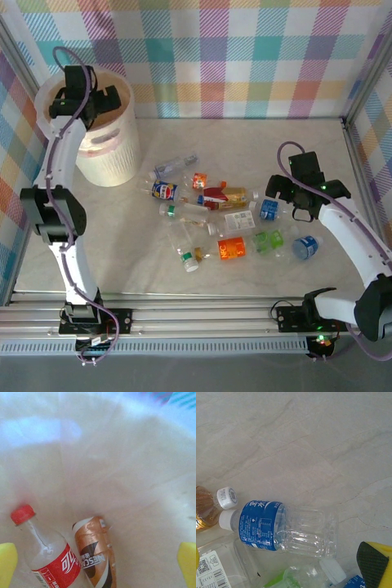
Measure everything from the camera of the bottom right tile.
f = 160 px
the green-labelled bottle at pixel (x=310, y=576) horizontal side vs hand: right
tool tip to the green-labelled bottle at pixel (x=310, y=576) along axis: 80 mm
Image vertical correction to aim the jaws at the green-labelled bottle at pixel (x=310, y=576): down
